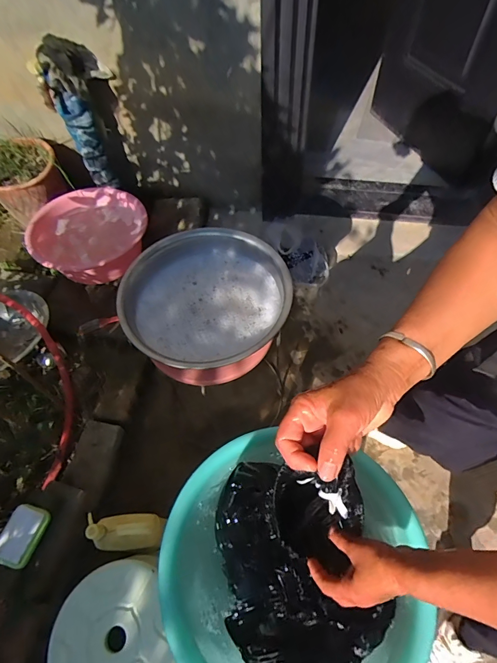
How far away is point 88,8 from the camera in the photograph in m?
1.131

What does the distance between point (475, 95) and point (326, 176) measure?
23.82 inches

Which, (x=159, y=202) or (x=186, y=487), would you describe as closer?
(x=186, y=487)

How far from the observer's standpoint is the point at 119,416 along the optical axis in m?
1.095

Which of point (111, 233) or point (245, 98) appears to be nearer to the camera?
point (245, 98)

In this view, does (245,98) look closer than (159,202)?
Yes

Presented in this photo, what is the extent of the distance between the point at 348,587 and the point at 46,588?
0.802 metres

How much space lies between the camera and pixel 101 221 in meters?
1.490

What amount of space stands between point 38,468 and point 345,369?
3.189ft

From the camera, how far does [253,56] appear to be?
1.150 m

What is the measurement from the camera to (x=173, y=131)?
1.376 m

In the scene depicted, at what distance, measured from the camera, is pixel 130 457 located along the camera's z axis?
1.053 meters

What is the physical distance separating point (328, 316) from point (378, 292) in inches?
9.13

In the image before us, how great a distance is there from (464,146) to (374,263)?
58.1 cm

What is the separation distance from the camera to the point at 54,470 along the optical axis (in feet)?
3.419

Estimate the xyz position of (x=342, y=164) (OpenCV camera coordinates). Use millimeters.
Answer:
(451, -800, 1752)

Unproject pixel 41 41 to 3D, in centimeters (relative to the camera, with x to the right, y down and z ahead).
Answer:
(-66.0, -92.6, 116.6)

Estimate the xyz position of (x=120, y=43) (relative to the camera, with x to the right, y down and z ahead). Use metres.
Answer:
(-0.418, -0.941, 1.195)

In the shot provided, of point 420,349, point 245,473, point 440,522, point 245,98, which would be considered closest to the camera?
point 420,349

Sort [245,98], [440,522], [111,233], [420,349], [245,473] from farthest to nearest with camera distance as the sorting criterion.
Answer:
[111,233] > [245,98] > [440,522] > [245,473] > [420,349]

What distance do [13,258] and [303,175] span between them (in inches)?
49.37

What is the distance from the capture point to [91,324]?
132.4 cm

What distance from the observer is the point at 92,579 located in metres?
0.734
